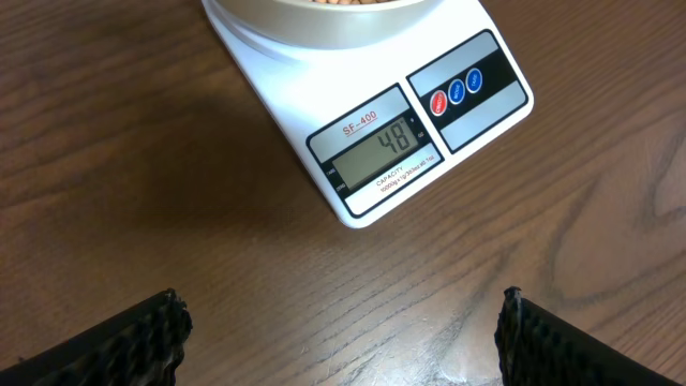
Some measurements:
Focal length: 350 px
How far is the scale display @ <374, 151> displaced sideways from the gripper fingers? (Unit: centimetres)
Right 1.7 cm.
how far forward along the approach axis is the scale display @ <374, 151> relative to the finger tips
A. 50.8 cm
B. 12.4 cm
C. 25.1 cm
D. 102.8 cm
B. 12.4 cm
